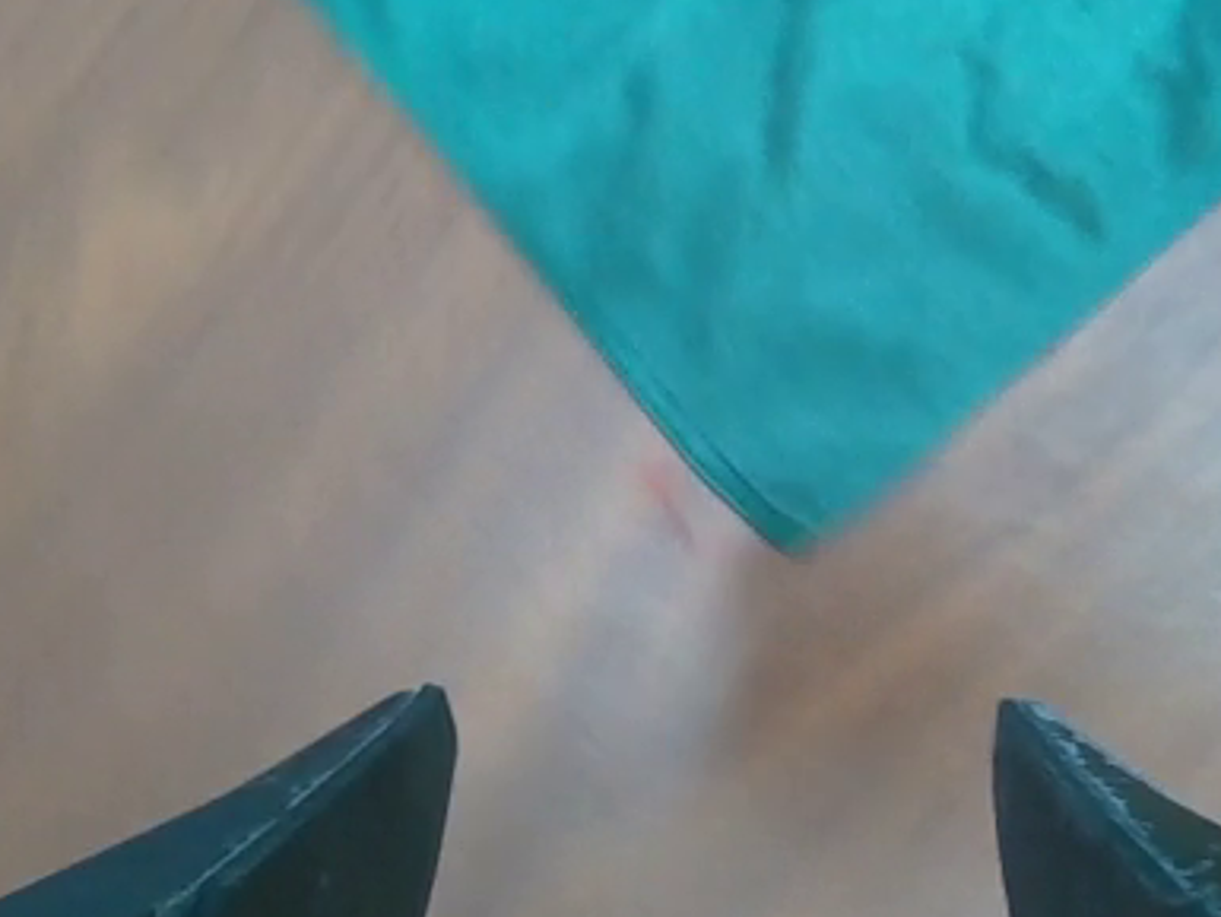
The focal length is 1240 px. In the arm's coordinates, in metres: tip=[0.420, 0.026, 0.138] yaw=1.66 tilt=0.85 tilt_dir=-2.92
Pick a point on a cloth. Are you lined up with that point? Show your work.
Cloth: pixel (835, 61)
Where the gripper would land if lowered straight down: (825, 634)
Offset right in the image ≈ 0.001 m
Offset up in the image ≈ 0.124 m
Image right, in the arm's axes = (cos(yaw), sin(yaw)) = (cos(1.66), sin(1.66)) = (-0.089, 0.996)
Image up, in the arm's axes = (-sin(yaw), cos(yaw)) = (-0.996, -0.089)
Move = offset right · image right + offset up · image up = 0.001 · (-0.089, 0.996) + 0.124 · (-0.996, -0.089) = (-0.124, -0.010) m
Goal = tip + move = (0.420, 0.026) + (-0.124, -0.010) = (0.296, 0.016) m
Distance to move = √((-0.124)² + (-0.010)²) = 0.124 m
Lined up (within 0.02 m)? 0.124 ≥ 0.02, so no
